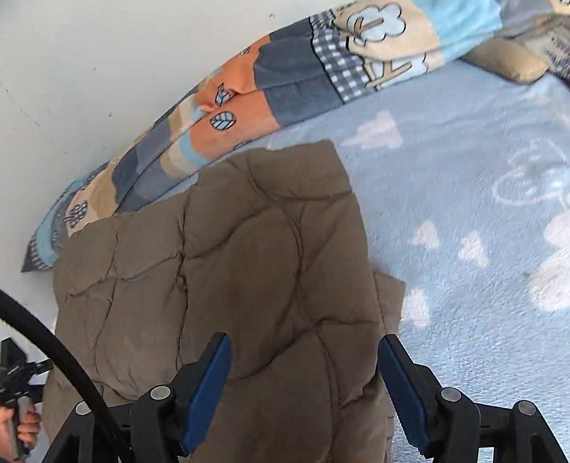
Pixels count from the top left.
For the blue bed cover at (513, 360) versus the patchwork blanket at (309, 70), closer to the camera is the blue bed cover.
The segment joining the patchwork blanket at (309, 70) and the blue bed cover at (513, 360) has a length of 481 mm.
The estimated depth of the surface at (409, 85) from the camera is 396 mm.
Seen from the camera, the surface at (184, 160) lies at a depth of 549 mm.
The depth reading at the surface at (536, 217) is 175 mm.
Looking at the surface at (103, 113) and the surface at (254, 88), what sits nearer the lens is the surface at (254, 88).
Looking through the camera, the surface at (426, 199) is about 258 mm away.
